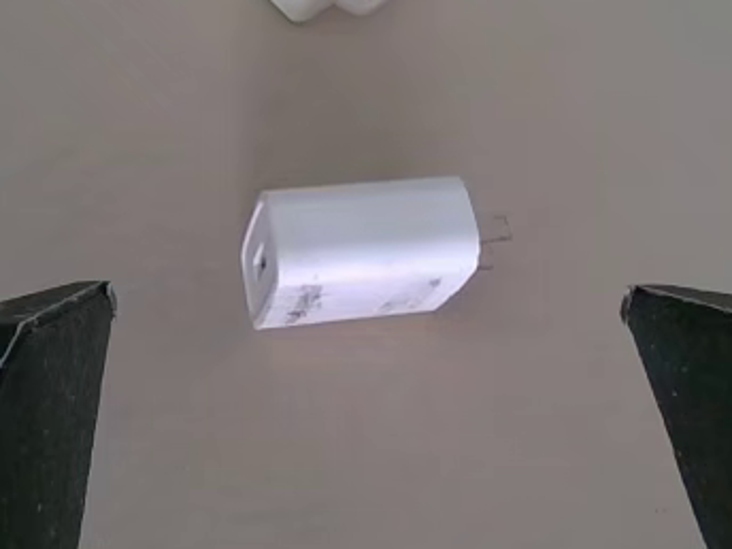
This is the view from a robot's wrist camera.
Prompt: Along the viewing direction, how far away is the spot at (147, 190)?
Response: about 21.5cm

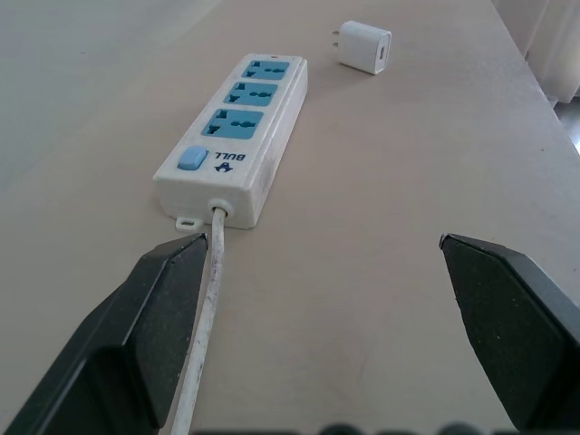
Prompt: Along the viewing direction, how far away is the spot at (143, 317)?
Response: about 6.2cm

